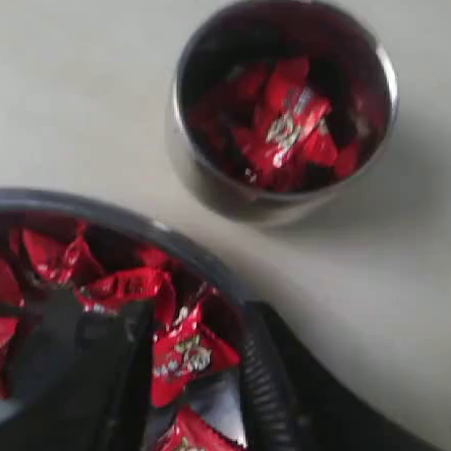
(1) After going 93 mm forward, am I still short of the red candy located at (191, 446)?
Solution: No
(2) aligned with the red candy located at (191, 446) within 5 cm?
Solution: No
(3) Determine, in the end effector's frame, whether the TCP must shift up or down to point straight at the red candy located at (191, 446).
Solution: Down
